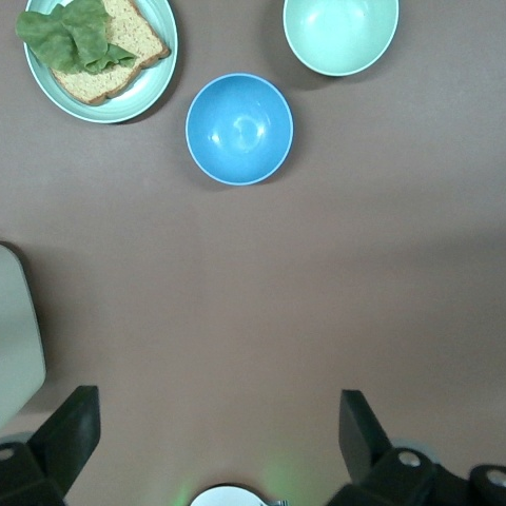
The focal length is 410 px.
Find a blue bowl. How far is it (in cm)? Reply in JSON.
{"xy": [238, 118], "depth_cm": 54.5}
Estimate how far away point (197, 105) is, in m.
0.509
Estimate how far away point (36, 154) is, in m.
0.576
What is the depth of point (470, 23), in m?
0.524
